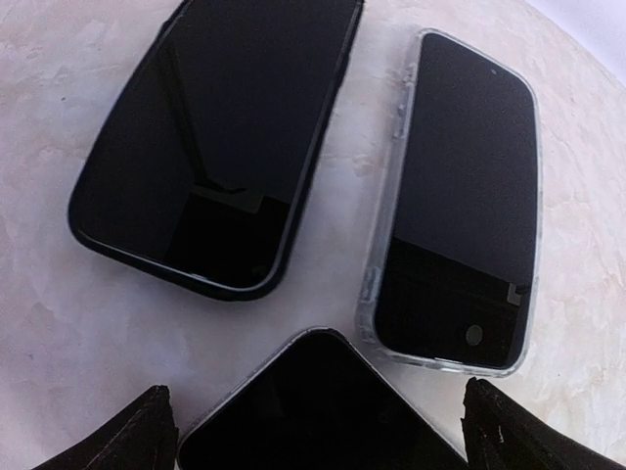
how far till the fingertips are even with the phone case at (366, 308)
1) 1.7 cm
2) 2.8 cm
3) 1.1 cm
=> 2
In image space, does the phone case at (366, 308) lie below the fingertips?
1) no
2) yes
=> 1
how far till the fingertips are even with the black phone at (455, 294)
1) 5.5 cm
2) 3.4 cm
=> 2
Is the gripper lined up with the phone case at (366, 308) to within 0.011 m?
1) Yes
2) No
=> 2
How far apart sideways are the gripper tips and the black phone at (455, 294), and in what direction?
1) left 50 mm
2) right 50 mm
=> 2
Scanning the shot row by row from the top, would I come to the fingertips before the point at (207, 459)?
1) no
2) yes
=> 2
